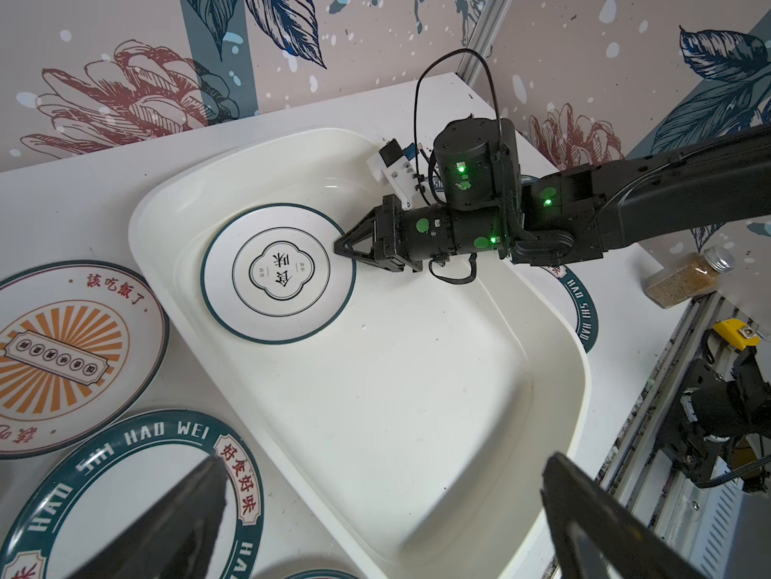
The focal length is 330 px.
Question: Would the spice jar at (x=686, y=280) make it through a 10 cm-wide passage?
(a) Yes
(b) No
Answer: (a)

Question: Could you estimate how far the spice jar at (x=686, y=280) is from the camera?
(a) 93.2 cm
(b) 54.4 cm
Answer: (b)

